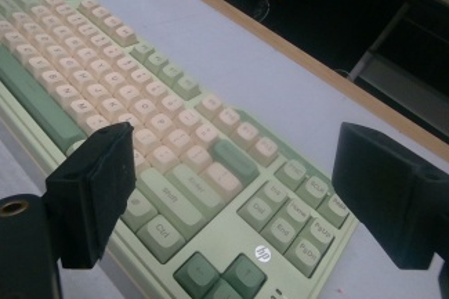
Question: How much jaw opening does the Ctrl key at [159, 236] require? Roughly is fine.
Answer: 22 mm

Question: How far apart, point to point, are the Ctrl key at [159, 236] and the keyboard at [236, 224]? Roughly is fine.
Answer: 51 mm

